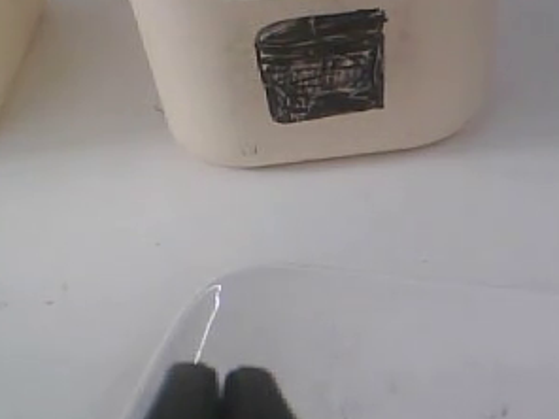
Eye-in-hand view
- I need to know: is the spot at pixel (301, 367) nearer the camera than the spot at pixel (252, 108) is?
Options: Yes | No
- Yes
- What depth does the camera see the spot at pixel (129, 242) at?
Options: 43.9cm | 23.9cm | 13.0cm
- 43.9cm
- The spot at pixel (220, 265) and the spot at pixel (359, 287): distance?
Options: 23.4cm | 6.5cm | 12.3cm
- 6.5cm
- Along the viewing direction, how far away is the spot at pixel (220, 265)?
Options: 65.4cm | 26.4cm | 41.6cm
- 41.6cm
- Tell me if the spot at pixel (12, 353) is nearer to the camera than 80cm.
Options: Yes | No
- Yes
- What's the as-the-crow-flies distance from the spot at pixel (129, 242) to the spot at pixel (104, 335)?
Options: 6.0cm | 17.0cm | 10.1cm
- 6.0cm
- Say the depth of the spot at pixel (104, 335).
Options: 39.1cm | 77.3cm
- 39.1cm
